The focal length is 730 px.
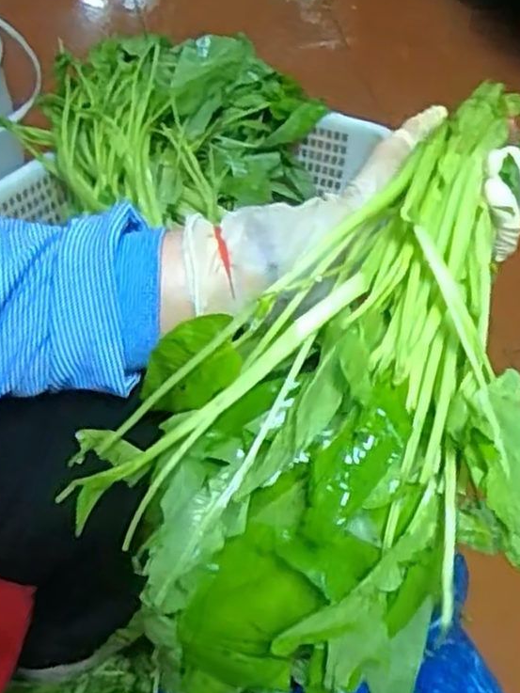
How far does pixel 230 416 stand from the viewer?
0.31 meters

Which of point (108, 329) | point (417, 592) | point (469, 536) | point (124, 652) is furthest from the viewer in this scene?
point (469, 536)

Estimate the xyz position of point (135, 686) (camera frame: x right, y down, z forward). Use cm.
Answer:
(-10.5, 28.8, 61.5)

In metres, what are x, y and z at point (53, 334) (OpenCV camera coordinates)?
(-0.098, -0.006, 0.342)

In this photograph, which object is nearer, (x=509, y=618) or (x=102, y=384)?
(x=102, y=384)

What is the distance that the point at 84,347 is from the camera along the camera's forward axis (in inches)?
13.60

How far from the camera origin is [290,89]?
868 mm

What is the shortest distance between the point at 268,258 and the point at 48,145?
0.51 meters

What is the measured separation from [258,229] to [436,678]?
493 mm

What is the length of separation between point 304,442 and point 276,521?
0.04 m

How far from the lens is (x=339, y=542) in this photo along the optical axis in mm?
298

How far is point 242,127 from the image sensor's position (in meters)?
0.87

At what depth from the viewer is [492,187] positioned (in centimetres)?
35.8

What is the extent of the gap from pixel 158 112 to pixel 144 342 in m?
0.45

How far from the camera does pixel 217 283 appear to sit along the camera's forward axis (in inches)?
13.67

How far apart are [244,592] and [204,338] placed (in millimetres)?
110

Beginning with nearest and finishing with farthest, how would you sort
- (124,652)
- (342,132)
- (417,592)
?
(417,592), (124,652), (342,132)

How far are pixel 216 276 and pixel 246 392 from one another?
66mm

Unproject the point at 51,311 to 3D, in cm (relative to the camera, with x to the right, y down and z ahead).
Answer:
(-9.8, -1.6, 33.9)

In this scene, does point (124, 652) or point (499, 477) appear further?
point (124, 652)

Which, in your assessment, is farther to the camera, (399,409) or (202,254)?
(202,254)

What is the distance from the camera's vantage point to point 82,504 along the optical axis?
0.32 meters

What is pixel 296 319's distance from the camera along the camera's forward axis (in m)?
0.31
